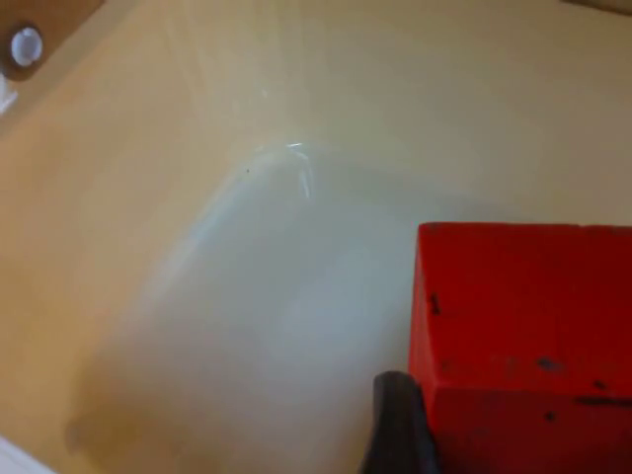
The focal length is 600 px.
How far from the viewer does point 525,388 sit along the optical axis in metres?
0.092

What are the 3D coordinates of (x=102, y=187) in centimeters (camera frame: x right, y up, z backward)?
(-9.5, 3.0, -27.1)

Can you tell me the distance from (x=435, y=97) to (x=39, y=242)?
0.195 m

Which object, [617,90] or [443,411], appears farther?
[617,90]

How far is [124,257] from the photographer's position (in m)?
0.300

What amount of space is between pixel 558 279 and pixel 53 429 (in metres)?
0.249

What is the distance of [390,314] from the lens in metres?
0.306

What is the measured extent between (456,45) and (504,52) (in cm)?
2.1

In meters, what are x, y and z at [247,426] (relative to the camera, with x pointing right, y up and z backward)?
(-0.031, -0.080, -0.279)

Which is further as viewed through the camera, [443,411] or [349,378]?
[349,378]

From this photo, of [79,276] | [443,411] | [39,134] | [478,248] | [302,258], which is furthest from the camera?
[302,258]

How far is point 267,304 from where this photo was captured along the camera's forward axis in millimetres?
313

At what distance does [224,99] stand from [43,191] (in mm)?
113

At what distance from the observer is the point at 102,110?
25.5 centimetres

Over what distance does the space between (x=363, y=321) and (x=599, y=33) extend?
163 mm

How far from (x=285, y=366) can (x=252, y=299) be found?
0.139 feet

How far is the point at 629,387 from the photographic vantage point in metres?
0.091

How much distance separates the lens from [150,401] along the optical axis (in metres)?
0.288

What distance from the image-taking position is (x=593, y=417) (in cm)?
9.3

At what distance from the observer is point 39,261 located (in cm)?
25.4

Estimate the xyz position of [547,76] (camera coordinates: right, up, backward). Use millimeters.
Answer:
(101, 78, -265)

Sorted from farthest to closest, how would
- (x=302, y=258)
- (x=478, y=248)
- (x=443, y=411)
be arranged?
(x=302, y=258), (x=478, y=248), (x=443, y=411)
